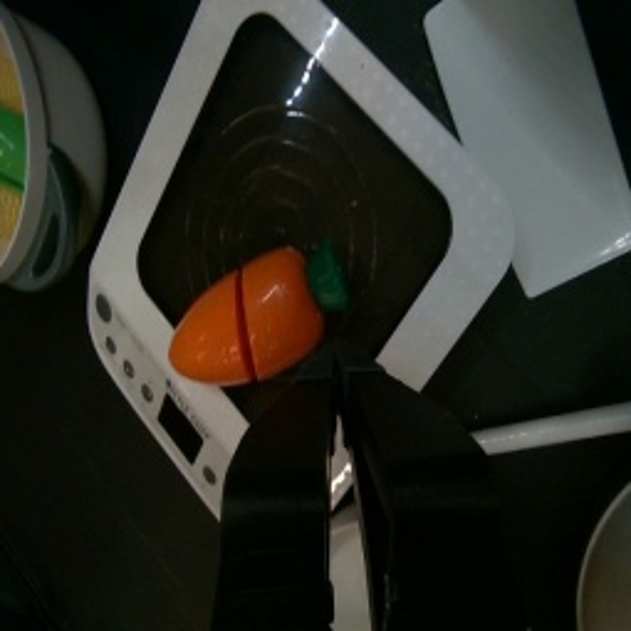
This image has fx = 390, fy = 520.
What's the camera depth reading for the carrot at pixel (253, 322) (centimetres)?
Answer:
The carrot at pixel (253, 322) sits about 16.3 centimeters away.
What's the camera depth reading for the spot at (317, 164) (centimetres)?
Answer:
The spot at (317, 164) sits about 16.7 centimeters away.
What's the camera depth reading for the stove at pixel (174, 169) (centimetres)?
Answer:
The stove at pixel (174, 169) sits about 18.6 centimeters away.
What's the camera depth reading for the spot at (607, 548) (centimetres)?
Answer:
The spot at (607, 548) sits about 16.4 centimeters away.
